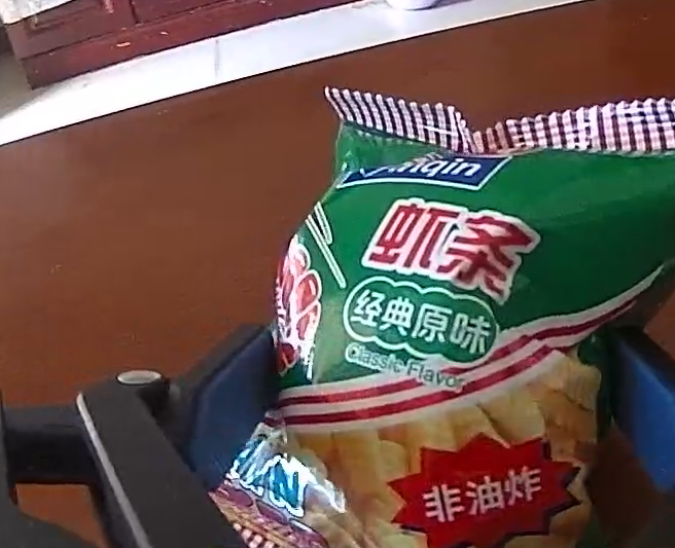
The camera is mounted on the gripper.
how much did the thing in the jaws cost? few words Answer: Can't tell from the photo
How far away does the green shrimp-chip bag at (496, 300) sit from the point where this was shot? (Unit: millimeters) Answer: 115 mm from the camera.
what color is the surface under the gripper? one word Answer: Brown
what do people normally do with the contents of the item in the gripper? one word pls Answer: Eat
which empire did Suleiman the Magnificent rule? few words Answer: The Ottoman Empire
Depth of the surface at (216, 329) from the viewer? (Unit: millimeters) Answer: The surface at (216, 329) sits about 248 mm away.
